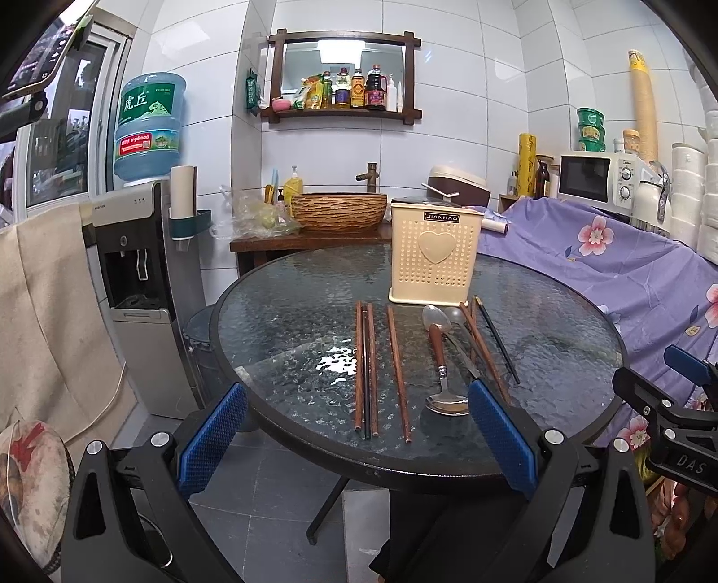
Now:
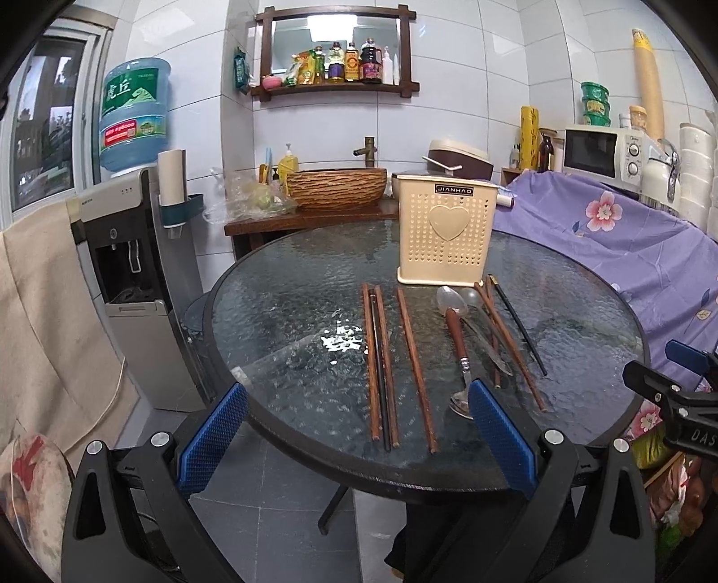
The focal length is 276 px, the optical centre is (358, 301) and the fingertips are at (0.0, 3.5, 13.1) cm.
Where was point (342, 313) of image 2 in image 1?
[336, 326]
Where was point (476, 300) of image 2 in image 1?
[459, 318]
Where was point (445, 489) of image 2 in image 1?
[417, 473]
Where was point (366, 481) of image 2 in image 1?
[348, 463]
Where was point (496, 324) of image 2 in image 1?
[476, 339]
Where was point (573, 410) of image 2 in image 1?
[544, 414]
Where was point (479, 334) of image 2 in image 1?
[458, 347]
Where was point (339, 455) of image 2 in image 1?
[325, 441]
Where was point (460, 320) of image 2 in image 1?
[442, 335]
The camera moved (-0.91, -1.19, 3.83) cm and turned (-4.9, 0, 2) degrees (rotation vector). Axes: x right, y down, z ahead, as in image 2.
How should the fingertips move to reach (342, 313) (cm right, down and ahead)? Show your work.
Match in image 1: (336, 326)
Lens distortion: small
Without the rotation = (336, 326) rotated by (4.9, 0, -2) degrees = (337, 303)
Shift in y = 303 − 313 = -10 px
Pixels from centre = 303 − 301 = 2 px
Depth = (focal length × move down − pixels from centre × move ahead) / shift = (276 × (-1.19) − 2 × 3.83) / (-10) = (-328.44 − 7.66) / (-10) = -336.1 / (-10) = 33.6 cm
Right of the camera = (x − centre x) × depth / focal length = (342 − 358) × 33.6 / 276 = -1.9 cm
Down from the camera = (y − centre y) × depth / focal length = (313 − 301) × 33.6 / 276 = 1.5 cm
From the fingertips = (right, down, depth) − fingertips = (-1.9, 1.5, 33.6) − (0.0, 3.5, 13.1) = (-1.9, -2.0, 20.5) cm
Between the fingers? no
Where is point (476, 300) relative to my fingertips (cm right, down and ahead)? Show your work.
Match in image 1: (459, 318)
Lens distortion: too large to triangulate
Estimated depth ≈ 33.8 cm
Right of the camera ≈ 15.4 cm
Down from the camera ≈ -0.1 cm
From the fingertips = (right, down, depth) − fingertips = (15.4, -0.1, 33.8) − (0.0, 3.5, 13.1) = (15.4, -3.6, 20.7) cm
Between the fingers? no
